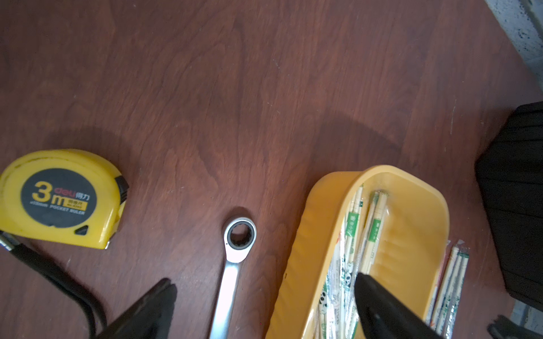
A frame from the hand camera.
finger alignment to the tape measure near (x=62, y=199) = 12 centimeters to the left / 2 centimeters up
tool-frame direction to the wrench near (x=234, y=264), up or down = down
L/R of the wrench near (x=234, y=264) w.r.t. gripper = left
